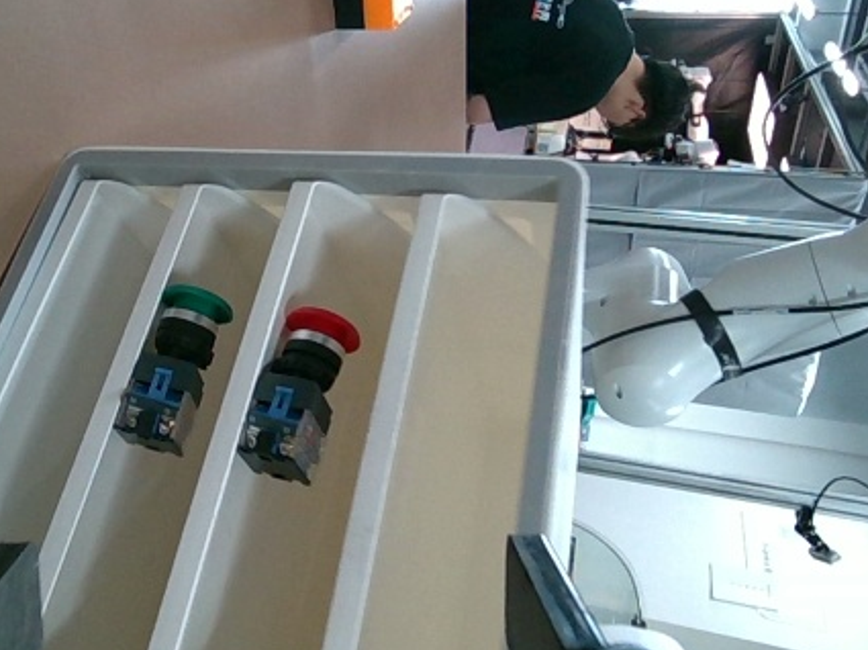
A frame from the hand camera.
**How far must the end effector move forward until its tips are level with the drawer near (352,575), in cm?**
13.4

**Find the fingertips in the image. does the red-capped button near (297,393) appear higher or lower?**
Higher.

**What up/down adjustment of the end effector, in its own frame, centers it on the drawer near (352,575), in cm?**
7.2 down

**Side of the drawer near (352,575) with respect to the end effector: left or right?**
right

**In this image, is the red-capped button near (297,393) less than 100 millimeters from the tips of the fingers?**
No.

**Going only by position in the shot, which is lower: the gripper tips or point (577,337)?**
The gripper tips.

